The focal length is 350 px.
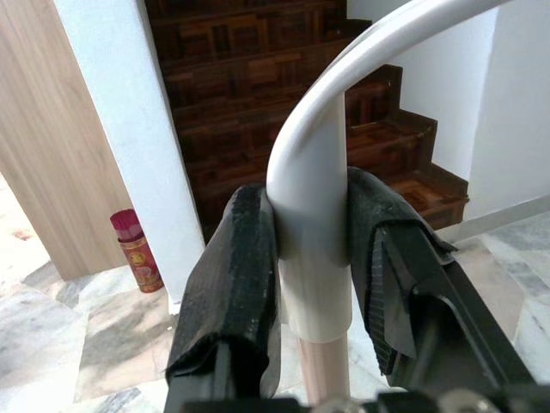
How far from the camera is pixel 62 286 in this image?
1.25 m

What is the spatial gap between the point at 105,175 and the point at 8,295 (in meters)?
0.60

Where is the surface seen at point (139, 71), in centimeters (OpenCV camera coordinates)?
(-26.6, -25.4, 67.7)

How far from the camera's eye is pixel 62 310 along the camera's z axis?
3.766 ft

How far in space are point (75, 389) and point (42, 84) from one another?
2.734ft

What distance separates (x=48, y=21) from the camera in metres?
0.92

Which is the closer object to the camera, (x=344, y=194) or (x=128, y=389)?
(x=344, y=194)

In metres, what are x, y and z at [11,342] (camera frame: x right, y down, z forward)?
(-0.806, 0.429, 1.059)

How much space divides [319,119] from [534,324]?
3.559 feet

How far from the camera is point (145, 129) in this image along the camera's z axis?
2.410ft

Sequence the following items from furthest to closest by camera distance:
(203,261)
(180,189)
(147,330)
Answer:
(147,330), (180,189), (203,261)

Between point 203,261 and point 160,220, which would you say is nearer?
point 203,261

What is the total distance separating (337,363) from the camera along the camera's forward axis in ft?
0.38

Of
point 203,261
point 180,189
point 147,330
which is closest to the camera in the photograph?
point 203,261

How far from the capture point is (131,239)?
1.08 metres

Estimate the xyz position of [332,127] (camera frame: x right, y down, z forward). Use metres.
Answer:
(0.012, -0.015, 0.073)

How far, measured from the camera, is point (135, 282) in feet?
4.01

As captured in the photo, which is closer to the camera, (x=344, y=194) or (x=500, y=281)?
(x=344, y=194)

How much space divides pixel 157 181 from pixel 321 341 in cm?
75.2

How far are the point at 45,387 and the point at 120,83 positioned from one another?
81.4cm

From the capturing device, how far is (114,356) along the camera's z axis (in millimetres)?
964

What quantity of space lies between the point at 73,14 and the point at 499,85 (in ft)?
3.34

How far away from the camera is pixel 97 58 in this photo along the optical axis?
646 millimetres
